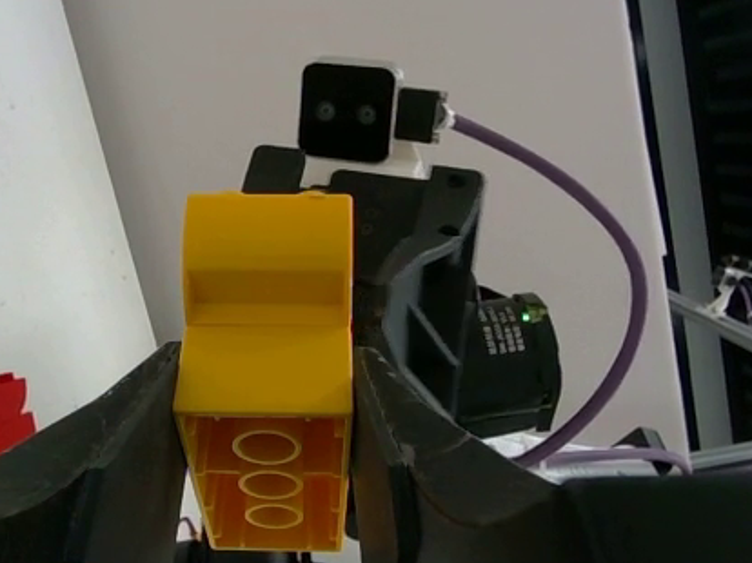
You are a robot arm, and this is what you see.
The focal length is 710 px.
How far is the yellow lego at (264, 369) from where the picture was taken (inches)? Round it.
=> approx. 5 in
